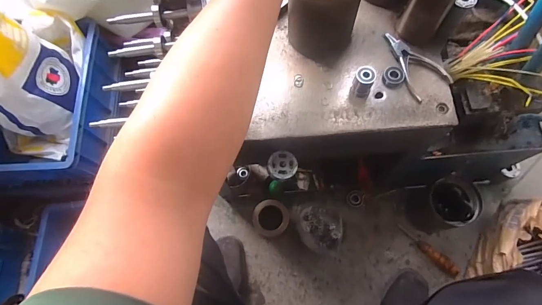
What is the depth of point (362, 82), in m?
0.515
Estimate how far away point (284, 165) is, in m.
0.563
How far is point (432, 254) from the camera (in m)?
0.855
